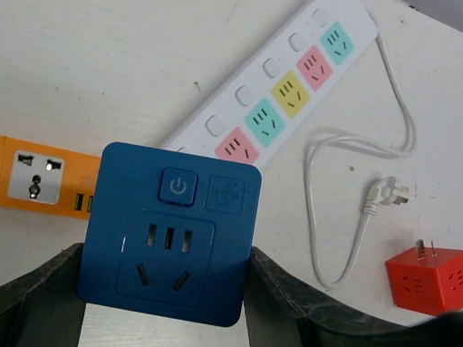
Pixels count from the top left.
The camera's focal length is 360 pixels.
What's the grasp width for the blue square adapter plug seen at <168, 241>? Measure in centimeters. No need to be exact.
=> 6 cm
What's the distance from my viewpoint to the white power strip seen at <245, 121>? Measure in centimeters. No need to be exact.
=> 32 cm
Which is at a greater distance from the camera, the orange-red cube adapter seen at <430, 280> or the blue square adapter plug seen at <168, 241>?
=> the orange-red cube adapter
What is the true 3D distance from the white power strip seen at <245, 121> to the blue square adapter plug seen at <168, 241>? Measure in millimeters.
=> 220 mm
